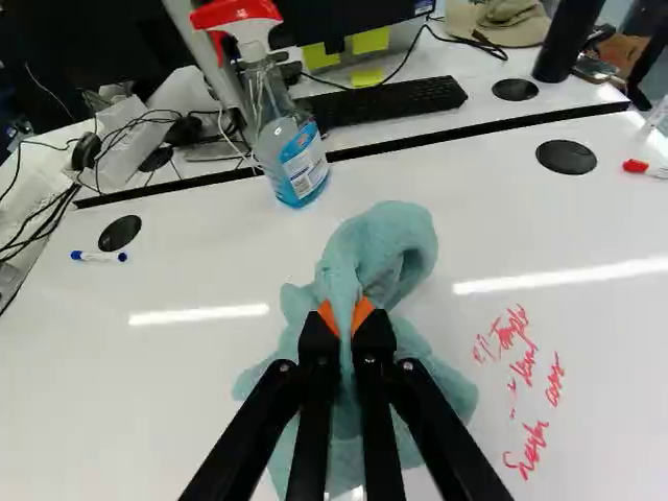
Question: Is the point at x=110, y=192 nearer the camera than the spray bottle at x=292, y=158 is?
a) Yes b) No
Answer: b)

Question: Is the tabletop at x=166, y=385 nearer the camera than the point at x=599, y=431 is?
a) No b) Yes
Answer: a)

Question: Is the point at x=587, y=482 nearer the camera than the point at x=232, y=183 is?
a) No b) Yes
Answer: b)

